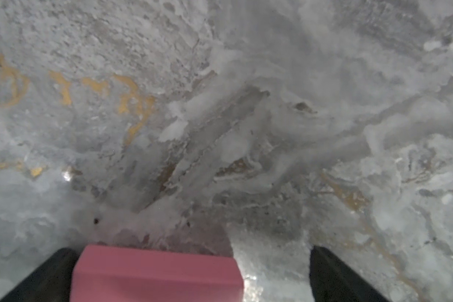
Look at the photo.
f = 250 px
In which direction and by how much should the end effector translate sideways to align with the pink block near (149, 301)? left by 1.5 cm
